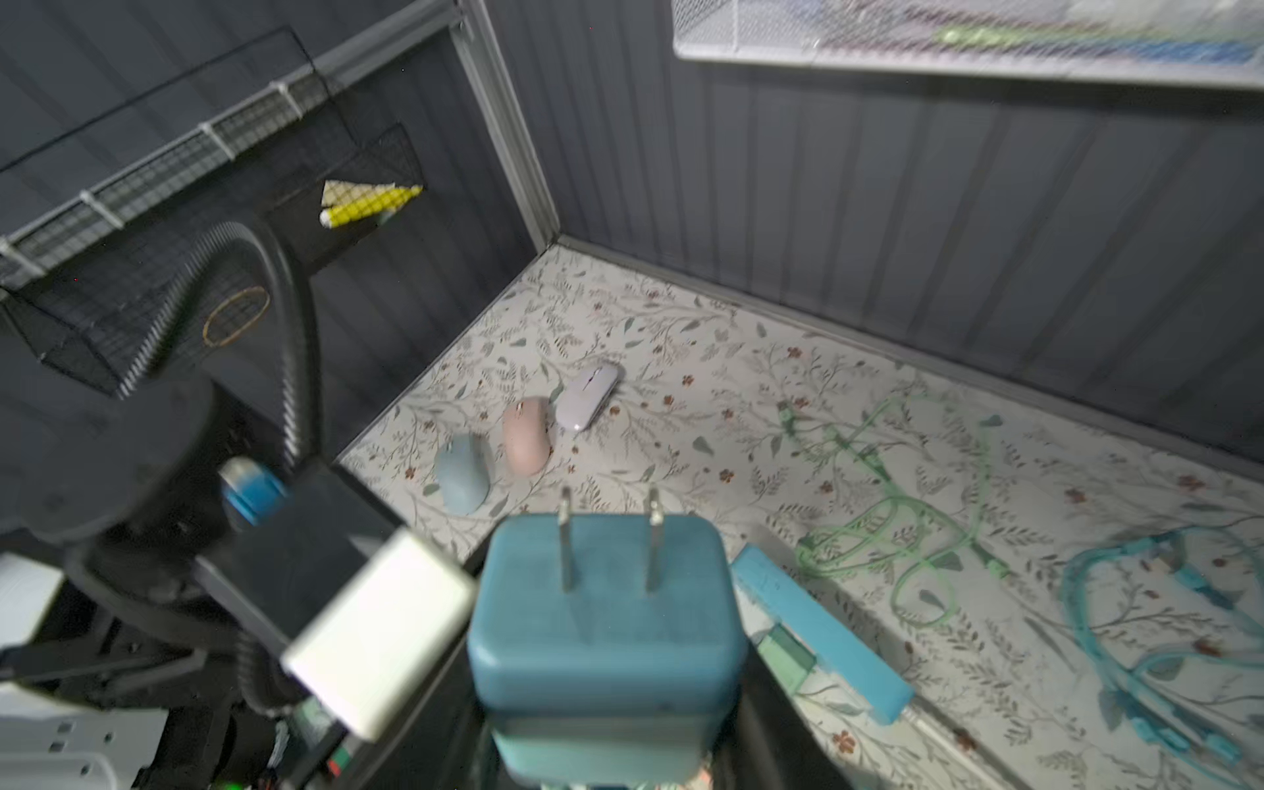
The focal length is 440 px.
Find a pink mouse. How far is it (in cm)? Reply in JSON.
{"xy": [524, 418], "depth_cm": 59.9}
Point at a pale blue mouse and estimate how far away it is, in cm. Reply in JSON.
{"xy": [458, 462], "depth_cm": 58.2}
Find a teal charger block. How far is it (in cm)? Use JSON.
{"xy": [607, 667], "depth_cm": 6.6}
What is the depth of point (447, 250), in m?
0.762
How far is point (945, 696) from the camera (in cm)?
37.4
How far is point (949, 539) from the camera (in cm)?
43.7
